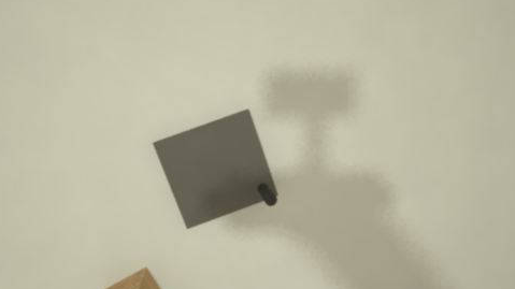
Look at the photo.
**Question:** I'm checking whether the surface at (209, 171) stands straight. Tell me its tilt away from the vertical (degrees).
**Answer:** 90

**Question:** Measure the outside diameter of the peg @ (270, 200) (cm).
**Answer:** 1.3

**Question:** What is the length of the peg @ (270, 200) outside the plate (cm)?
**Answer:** 5.6

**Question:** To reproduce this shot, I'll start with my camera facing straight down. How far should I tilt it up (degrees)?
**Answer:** 10

